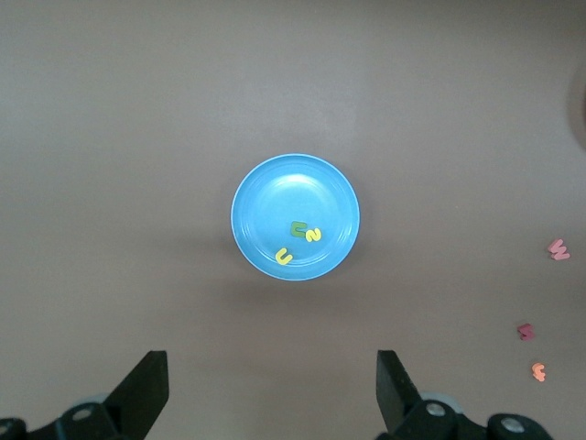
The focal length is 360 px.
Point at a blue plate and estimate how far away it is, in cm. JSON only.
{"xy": [296, 213], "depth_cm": 56.6}
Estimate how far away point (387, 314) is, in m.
0.60
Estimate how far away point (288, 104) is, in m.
0.55
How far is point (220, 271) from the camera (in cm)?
58.5
